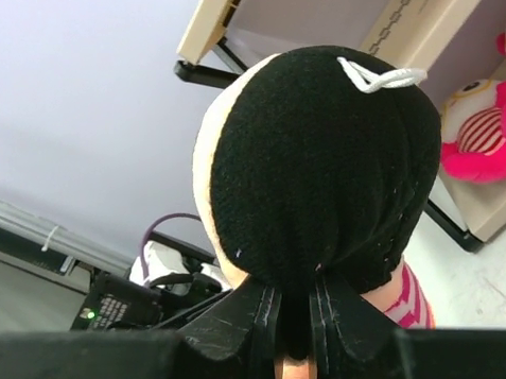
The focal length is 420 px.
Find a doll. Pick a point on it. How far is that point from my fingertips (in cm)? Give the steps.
Where the fingertips would meet: at (289, 257), depth ≈ 14.9 cm
Doll: at (317, 148), depth ≈ 10.4 cm
Ahead = object depth − fingertip depth = 10.4 − 14.9 = -4.5 cm
Right of the fingertips ≈ 0.8 cm
Down from the fingertips ≈ -3.3 cm
Total distance = √(ahead² + right² + down²) = √((-4.5)² + 0.8² + (-3.3)²) = 5.6 cm
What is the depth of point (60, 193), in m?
0.768
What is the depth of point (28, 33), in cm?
61.5
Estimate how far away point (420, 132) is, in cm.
11.5
